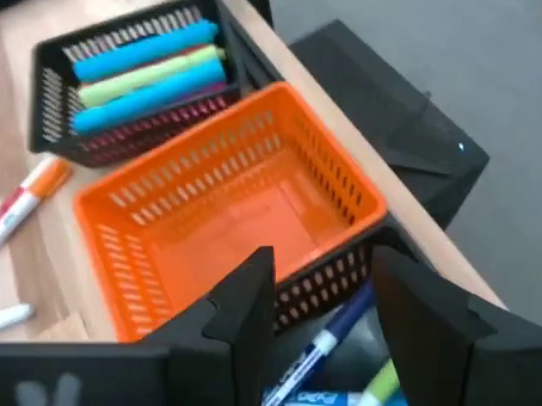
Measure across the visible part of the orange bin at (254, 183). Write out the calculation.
True size: about 15.2 cm
Opposite edges: (107, 302), (357, 166)
Size in the image = sqrt((357 - 107)^2 + (302 - 166)^2) = 285 px
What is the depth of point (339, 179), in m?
0.237
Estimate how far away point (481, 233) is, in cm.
110.1
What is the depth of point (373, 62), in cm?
79.4
